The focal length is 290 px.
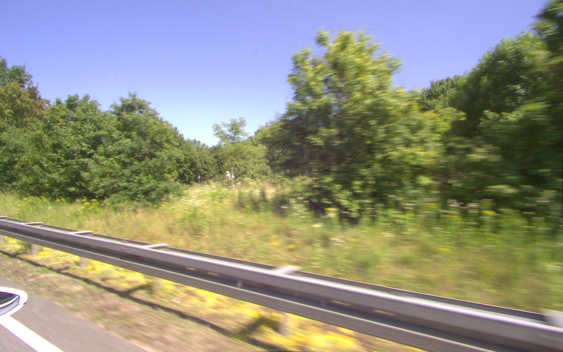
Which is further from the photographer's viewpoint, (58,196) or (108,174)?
(58,196)

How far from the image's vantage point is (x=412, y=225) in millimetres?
5121

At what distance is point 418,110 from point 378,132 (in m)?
2.06

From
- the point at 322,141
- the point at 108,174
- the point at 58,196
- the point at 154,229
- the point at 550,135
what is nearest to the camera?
the point at 550,135

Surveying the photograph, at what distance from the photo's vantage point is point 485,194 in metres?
5.55

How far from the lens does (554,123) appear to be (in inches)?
192

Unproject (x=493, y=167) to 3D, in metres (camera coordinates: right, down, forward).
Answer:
(3.82, -0.25, 5.20)

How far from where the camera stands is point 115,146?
1111cm

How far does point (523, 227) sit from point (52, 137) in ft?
66.6

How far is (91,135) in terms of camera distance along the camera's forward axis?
12169 millimetres

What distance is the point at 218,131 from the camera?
19609mm

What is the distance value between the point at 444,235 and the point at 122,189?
36.2 ft

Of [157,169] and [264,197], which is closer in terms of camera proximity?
[264,197]

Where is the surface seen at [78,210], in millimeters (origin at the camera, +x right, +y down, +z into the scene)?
(-7776, 1085, 11023)

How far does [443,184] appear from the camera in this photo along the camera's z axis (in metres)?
6.51

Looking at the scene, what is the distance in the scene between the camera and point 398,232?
589cm

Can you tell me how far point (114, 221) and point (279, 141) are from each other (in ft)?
18.3

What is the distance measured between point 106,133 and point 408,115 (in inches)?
465

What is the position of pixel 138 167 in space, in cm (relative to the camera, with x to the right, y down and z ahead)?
(-544, -51, 1092)

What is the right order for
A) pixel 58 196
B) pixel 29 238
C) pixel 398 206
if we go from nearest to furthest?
1. pixel 29 238
2. pixel 398 206
3. pixel 58 196

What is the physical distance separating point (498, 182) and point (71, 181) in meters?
15.4

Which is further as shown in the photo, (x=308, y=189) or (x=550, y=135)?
(x=308, y=189)

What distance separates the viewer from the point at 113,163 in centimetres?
1164
